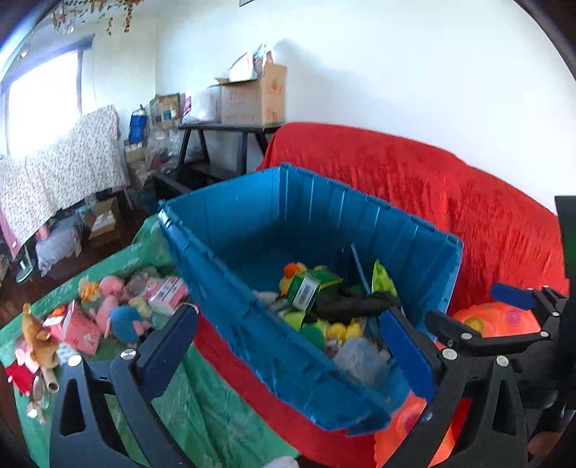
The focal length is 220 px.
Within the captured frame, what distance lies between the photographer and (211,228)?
0.54 m

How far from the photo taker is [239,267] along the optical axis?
0.65 meters

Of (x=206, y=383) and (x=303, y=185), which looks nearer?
(x=206, y=383)

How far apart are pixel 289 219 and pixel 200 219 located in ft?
0.87

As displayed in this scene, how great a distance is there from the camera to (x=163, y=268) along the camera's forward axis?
673mm

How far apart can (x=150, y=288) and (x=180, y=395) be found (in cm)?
34.6

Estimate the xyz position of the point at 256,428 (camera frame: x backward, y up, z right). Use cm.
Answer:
(-32.2, -37.4, -5.9)

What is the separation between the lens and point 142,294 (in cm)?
55.7

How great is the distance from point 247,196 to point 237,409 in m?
0.52

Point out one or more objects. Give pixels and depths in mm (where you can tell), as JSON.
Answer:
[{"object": "blue crate", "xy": [252, 317]}, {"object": "green sheet", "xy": [216, 407], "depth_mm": 353}]

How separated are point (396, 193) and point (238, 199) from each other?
1.450 feet

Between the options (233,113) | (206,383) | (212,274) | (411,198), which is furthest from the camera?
(233,113)

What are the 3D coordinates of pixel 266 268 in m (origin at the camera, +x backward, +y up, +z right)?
(-0.645, -0.079, -0.059)

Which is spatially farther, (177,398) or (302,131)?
(302,131)

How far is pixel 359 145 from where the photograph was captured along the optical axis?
61.4cm

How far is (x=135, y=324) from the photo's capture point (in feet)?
1.52

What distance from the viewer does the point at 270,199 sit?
631mm

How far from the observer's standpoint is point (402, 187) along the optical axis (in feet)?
1.83
